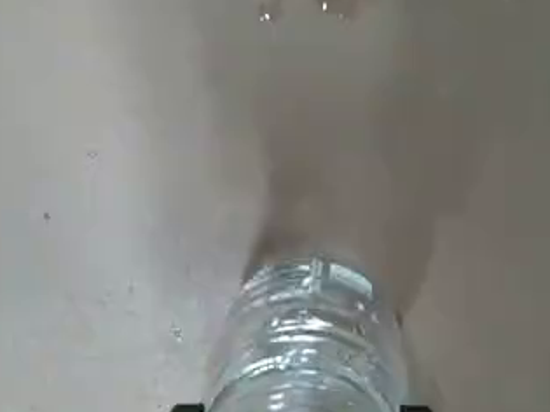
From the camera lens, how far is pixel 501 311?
226 mm

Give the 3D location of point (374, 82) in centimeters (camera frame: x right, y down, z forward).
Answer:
(3.2, -3.9, 21.3)

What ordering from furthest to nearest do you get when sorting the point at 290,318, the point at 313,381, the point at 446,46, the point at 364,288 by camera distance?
the point at 364,288, the point at 446,46, the point at 290,318, the point at 313,381

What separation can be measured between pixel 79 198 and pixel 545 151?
0.503 ft

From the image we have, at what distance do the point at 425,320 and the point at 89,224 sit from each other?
11.8 cm

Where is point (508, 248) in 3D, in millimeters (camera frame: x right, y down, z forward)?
(79, 14, 221)

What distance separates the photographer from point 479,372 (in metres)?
0.232

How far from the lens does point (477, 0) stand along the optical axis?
0.204m

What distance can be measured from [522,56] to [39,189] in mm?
162

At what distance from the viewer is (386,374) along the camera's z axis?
17.1cm

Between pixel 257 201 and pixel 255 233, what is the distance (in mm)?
11

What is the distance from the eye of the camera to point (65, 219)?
23.2 centimetres

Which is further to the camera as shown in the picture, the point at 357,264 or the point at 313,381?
the point at 357,264

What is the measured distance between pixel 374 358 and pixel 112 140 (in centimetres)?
11.1

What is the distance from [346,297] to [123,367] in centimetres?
8.5

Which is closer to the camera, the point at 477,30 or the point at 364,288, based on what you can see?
the point at 477,30

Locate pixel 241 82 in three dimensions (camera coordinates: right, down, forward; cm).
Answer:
(-1.0, -3.9, 21.7)

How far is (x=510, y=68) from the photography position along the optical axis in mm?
208

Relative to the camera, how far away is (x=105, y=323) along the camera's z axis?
0.786 ft

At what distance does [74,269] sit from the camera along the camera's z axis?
0.775ft

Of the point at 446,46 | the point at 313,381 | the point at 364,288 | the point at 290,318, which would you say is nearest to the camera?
the point at 313,381

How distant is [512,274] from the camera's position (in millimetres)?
223
